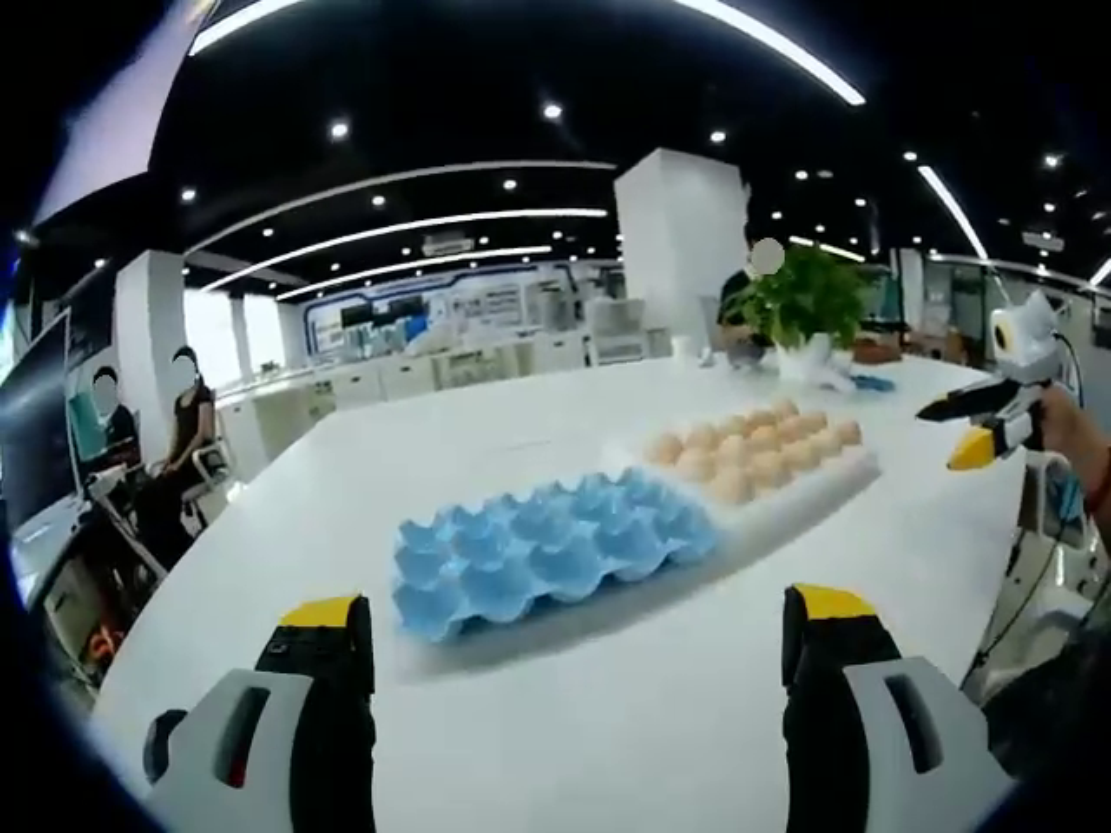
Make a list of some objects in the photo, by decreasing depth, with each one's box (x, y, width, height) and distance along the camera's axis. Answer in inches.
white cabinet: [377, 357, 59, 44]; 100.9 in
green potted plant: [724, 246, 146, 141]; 25.0 in
brown egg: [717, 415, 31, 24]; 16.2 in
brown egg: [686, 423, 34, 28]; 15.5 in
brown egg: [778, 416, 33, 27]; 14.9 in
brown egg: [644, 432, 40, 35]; 14.9 in
brown egg: [748, 425, 33, 28]; 14.4 in
brown egg: [835, 422, 28, 24]; 13.9 in
brown egg: [715, 436, 35, 31]; 13.9 in
brown egg: [811, 429, 31, 29]; 13.2 in
brown egg: [675, 448, 40, 34]; 13.2 in
brown egg: [783, 439, 38, 33]; 12.4 in
brown egg: [748, 451, 44, 40]; 11.8 in
brown egg: [707, 465, 46, 40]; 11.5 in
white egg tray: [604, 420, 278, 146]; 10.4 in
blue egg tray: [394, 469, 325, 173]; 9.5 in

